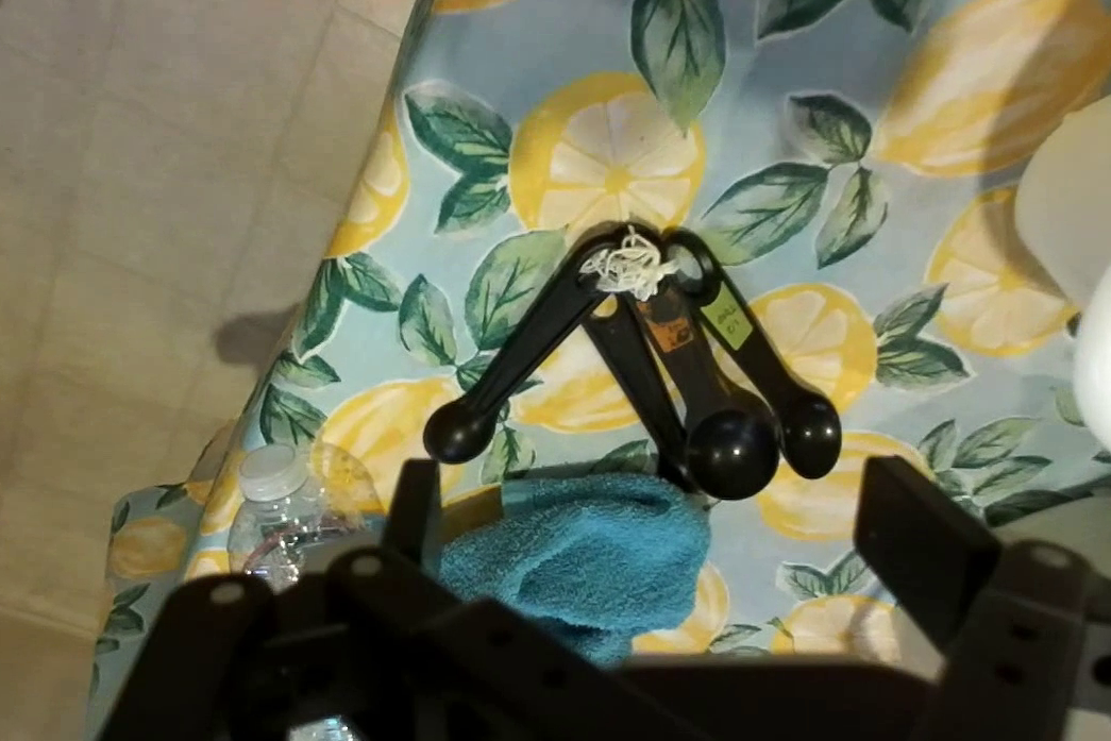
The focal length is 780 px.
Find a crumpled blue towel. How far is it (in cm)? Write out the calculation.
Location: (592, 554)
Endpoints: (503, 510), (695, 602)
Span in pixels = √((695 - 503)² + (602 - 510)²) = 213 px
True span ≈ 10.3 cm
Depth = focal length · true span / span in pixels = 780 · 10.3 / 213 = 37.7 cm
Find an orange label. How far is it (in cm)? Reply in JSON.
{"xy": [669, 332], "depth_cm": 32.4}
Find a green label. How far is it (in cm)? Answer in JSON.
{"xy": [727, 316], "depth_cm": 32.0}
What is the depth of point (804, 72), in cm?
28.1
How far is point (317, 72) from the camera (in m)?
0.997
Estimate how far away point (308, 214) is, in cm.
109.9
